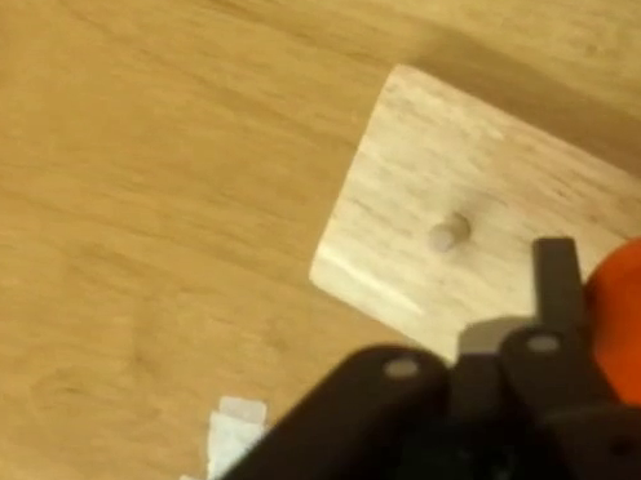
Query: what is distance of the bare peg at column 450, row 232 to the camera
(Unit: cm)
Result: Around 20.4cm.
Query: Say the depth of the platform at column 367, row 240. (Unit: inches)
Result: Around 8.4in.
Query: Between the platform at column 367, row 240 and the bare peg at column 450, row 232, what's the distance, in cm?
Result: Around 2.0cm.
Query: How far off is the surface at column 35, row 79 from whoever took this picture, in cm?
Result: Around 25.3cm.
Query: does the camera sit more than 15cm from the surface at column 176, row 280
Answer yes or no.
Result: Yes.
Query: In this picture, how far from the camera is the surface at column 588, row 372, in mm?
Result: Around 116mm.
